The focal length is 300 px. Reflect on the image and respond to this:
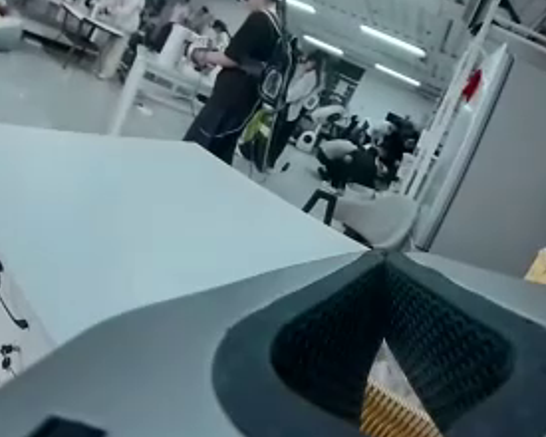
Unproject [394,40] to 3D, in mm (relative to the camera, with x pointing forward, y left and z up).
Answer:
(3372, -1583, 2399)

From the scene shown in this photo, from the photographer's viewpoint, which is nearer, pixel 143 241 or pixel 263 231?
pixel 143 241

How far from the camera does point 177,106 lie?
2110 millimetres

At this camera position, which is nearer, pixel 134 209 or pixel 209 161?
pixel 134 209

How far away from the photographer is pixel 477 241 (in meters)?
0.956

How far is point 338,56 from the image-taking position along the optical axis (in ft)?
13.428

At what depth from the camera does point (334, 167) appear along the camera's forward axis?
12.691 feet

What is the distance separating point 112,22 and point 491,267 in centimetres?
453.6

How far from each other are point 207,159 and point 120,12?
3.777 meters

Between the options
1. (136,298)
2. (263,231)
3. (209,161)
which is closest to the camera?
(136,298)

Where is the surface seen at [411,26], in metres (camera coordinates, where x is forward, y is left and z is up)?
(3.202, -1.816, 2.574)

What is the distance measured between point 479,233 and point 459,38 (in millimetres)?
3430

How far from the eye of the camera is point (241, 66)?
57.67 inches

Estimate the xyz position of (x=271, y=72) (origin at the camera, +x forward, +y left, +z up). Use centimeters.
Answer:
(150.3, 4.4, 75.9)

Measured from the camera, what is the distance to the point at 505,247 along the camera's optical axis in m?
0.921

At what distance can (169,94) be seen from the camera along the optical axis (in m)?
2.081

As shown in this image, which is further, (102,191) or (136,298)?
(102,191)

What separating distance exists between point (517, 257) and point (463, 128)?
1.791 ft

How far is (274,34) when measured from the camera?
4.653 ft

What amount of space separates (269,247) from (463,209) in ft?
2.499

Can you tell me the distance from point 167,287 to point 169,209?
182 millimetres

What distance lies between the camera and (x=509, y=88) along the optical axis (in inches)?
30.33

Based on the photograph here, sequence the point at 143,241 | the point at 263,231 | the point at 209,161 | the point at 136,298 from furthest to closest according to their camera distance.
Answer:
the point at 209,161
the point at 263,231
the point at 143,241
the point at 136,298
